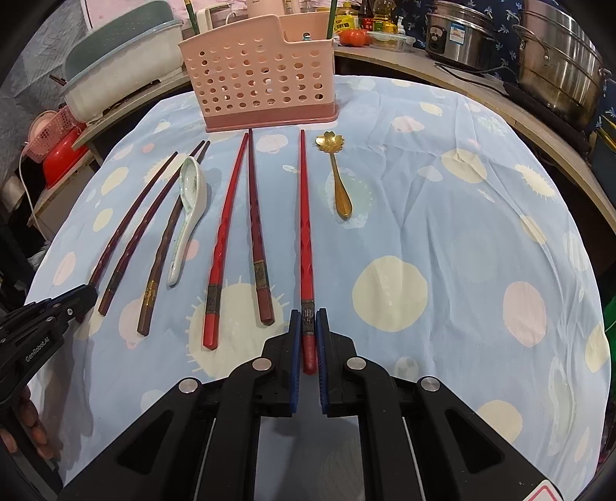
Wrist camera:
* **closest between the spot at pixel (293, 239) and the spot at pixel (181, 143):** the spot at pixel (293, 239)
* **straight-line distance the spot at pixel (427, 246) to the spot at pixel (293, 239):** 0.092 m
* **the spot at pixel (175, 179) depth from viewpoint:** 0.223 m
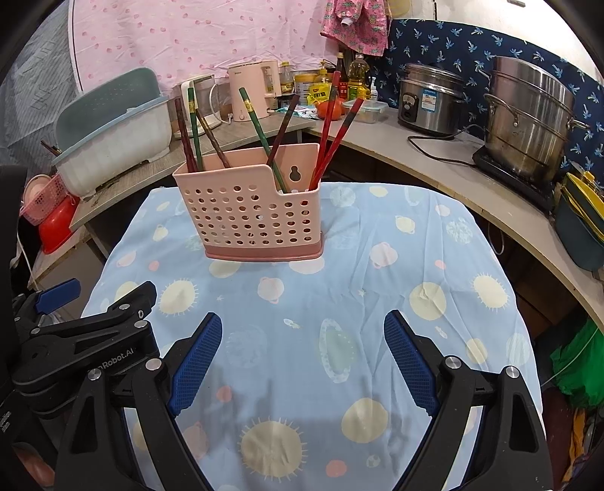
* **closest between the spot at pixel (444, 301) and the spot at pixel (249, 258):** the spot at pixel (444, 301)
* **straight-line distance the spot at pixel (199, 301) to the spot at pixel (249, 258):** 0.095 m
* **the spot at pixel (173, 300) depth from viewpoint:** 0.296 m
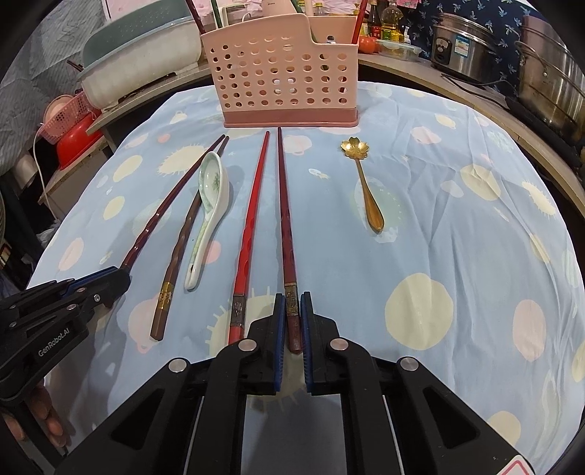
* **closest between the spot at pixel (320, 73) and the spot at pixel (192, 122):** the spot at pixel (320, 73)
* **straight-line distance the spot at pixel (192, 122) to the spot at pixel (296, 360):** 0.367 m
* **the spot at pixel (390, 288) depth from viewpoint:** 0.127 m
